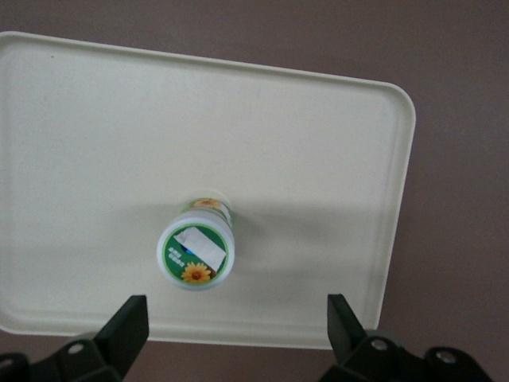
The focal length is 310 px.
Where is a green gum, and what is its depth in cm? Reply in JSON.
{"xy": [196, 251], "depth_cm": 21.3}
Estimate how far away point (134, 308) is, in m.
0.125
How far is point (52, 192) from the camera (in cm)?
27.9
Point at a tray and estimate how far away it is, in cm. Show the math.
Location: (333, 159)
Edges: (192, 342), (208, 59)
Size in the image = √((208 - 192)² + (342 - 59)²) = 283 px
Real size ≈ 27.5 cm
Distance from the camera = focal length · real size / size in the image = 310 · 27.5 / 283 = 30.1 cm
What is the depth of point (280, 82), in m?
0.280
